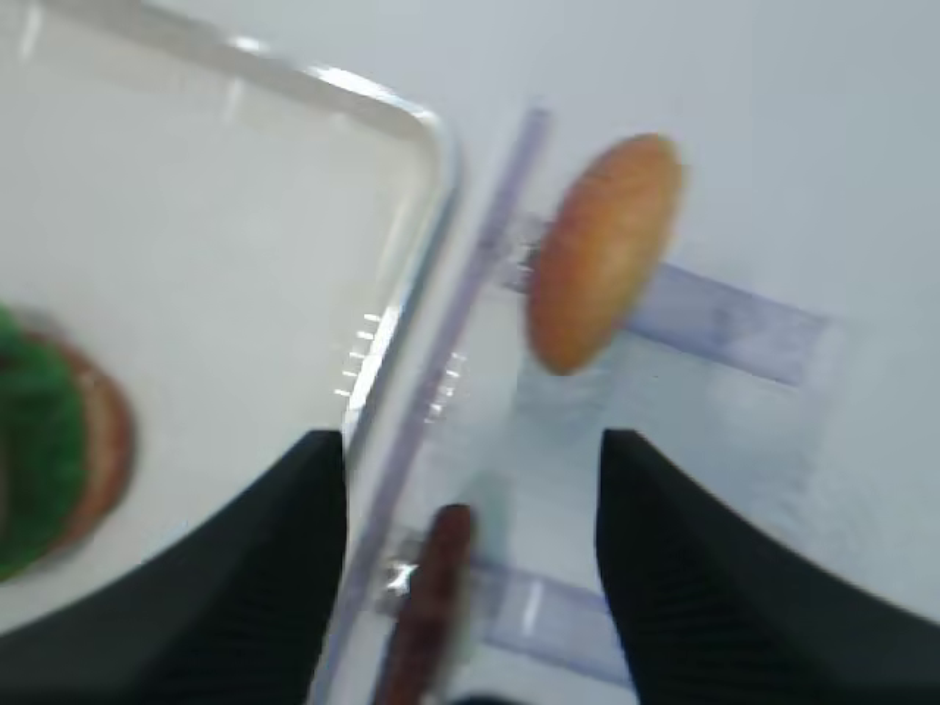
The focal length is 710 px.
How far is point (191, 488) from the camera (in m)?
0.313
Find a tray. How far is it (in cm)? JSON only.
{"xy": [223, 212], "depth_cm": 31.4}
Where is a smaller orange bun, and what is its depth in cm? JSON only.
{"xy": [605, 243], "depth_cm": 22.9}
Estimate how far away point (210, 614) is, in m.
0.066
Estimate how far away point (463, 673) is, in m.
0.321
